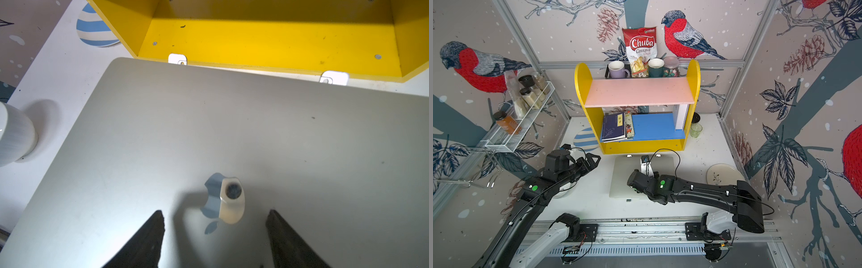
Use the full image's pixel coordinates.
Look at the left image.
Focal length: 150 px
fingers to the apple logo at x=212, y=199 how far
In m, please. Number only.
0.014
